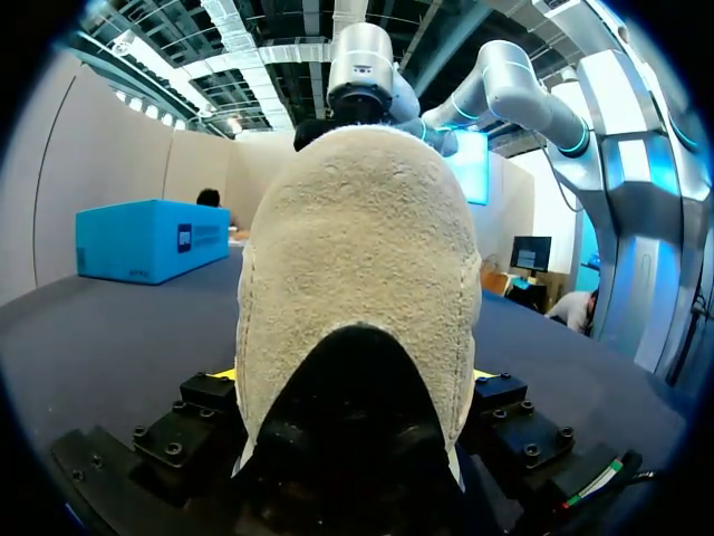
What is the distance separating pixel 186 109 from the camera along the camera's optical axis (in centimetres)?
319.4

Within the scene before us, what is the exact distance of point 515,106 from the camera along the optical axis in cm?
27.7

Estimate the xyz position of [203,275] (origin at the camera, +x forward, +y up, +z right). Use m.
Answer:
(0.387, -0.003, -0.291)

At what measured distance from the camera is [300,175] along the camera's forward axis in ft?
0.176

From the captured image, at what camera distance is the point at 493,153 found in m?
2.032

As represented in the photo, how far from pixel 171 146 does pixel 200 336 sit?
257.7 cm

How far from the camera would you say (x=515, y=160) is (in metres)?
2.687

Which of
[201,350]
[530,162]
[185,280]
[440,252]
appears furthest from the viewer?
[530,162]

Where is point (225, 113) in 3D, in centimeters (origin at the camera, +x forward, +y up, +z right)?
(377.2, 356.9, -287.9)

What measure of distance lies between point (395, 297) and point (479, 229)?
2.432m

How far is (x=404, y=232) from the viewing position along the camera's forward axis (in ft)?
0.172

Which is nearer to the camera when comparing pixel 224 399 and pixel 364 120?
pixel 224 399

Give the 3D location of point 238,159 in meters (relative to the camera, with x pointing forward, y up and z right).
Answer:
(2.138, 1.251, -1.279)

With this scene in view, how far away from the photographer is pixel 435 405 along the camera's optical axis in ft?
0.161

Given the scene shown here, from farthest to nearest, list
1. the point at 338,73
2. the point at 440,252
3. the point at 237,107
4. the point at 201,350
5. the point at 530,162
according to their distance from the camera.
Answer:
the point at 237,107 > the point at 530,162 > the point at 338,73 > the point at 201,350 > the point at 440,252

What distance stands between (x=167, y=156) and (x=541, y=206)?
4.422m

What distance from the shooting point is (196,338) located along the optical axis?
0.559ft

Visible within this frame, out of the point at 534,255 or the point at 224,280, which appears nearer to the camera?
the point at 224,280

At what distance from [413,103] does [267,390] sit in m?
0.454

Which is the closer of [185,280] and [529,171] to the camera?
[185,280]

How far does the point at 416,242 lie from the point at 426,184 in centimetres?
1.5

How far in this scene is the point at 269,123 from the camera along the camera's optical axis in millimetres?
4176

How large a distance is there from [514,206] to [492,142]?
202.6 centimetres
